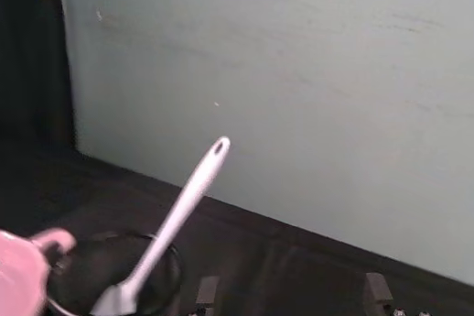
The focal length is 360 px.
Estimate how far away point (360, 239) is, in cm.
82.3
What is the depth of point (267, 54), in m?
0.742
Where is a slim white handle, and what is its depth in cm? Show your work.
Position in the image: (208, 168)
Edges: (128, 293), (227, 138)
Span in the image = sqrt((227 - 128)^2 + (293 - 138)^2) = 184 px
Actual span ≈ 14.2 cm
Depth = focal length * actual span / span in the image = 360 * 14.2 / 184 = 27.8 cm
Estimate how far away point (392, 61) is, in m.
0.670
